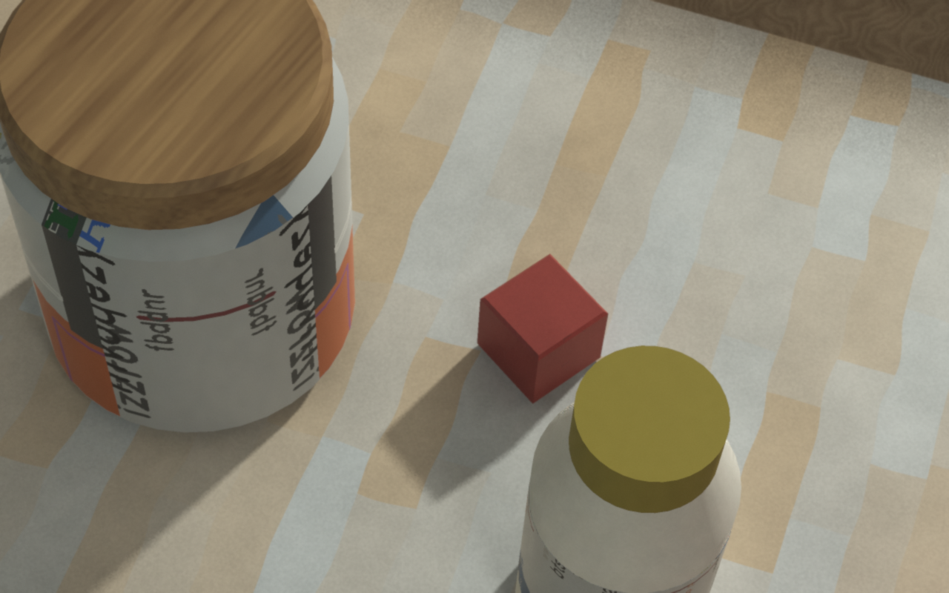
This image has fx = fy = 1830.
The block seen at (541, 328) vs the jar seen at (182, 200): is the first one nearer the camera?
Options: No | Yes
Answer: No
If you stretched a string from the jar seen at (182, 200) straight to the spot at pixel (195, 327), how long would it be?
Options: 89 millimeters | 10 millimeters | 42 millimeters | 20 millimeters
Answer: 42 millimeters
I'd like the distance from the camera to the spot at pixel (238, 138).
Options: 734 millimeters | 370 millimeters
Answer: 370 millimeters
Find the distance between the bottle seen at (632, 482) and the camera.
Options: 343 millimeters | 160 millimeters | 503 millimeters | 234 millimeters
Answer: 343 millimeters
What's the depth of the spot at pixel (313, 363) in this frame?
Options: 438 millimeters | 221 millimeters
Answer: 438 millimeters
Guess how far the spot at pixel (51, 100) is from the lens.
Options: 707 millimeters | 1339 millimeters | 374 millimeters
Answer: 374 millimeters
